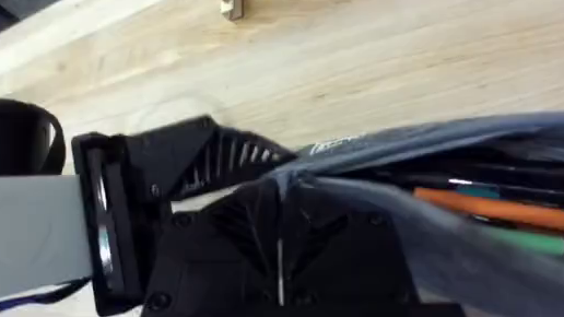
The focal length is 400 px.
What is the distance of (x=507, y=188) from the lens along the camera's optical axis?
0.718 ft

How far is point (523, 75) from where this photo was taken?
0.857ft

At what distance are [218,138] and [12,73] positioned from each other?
56.6 centimetres

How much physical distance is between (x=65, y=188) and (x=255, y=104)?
0.631ft

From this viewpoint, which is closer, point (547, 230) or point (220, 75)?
point (547, 230)

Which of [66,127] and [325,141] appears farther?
[66,127]

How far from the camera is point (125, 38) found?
19.49 inches

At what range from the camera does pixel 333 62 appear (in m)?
0.34

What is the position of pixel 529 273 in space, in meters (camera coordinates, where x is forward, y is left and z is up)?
(0.210, -0.129, -0.060)

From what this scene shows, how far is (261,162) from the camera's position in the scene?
230mm

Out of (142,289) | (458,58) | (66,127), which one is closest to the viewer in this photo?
(142,289)

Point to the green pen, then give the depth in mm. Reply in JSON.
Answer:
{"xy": [518, 242], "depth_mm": 211}

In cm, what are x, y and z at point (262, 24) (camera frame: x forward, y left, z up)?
(38.6, 1.9, 13.0)

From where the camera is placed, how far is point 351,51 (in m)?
0.33

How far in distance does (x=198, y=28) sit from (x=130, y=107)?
0.12 meters

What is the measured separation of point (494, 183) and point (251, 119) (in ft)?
0.68

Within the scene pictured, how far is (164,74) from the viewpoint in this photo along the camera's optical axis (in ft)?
1.44

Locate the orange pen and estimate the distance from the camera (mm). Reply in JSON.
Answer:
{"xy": [514, 212], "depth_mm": 213}

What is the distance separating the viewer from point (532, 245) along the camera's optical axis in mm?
210
